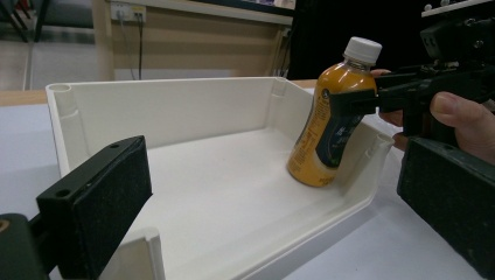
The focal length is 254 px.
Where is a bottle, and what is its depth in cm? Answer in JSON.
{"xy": [331, 125], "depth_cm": 26.0}
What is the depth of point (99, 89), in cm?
24.7
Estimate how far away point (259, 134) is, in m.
0.385
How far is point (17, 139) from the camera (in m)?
0.280
